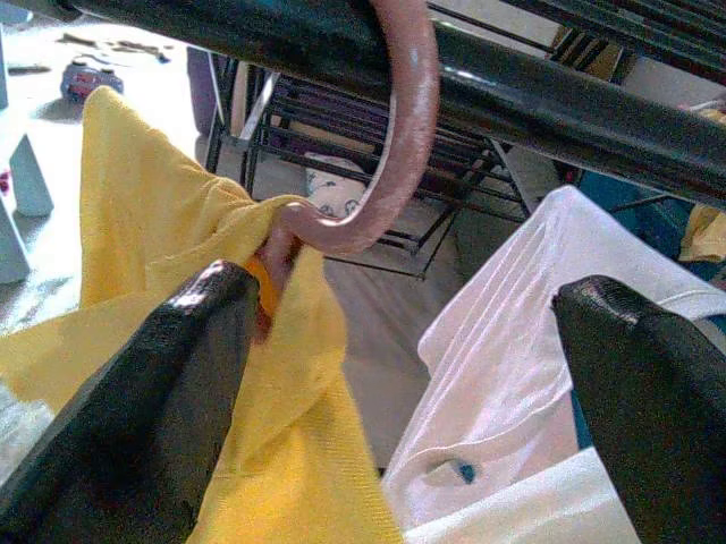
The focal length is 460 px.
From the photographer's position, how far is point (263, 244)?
0.359 ft

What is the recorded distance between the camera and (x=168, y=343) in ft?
0.216

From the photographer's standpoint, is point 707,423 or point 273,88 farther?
point 273,88

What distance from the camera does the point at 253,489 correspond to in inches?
4.50

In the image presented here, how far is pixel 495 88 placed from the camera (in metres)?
0.088

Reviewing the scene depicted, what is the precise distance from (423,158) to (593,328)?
0.148 ft

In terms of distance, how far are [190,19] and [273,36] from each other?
0.018 m

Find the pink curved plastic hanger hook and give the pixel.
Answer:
(391, 147)

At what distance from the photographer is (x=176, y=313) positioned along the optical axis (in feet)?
0.239

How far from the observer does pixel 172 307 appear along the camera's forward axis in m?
0.075

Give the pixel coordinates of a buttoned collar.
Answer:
[533, 387]

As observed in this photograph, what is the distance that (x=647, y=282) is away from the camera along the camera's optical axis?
0.970 feet

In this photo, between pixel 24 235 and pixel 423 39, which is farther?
pixel 24 235

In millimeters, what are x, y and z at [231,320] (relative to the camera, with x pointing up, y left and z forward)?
(-10, 23, 82)

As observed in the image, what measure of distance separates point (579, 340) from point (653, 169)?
0.149ft

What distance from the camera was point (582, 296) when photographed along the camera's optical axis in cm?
9.0

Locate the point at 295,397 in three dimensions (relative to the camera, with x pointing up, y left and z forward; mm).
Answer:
(-33, 17, 115)

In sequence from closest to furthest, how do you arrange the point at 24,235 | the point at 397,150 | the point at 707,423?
1. the point at 707,423
2. the point at 397,150
3. the point at 24,235

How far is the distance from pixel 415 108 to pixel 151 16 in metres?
0.057
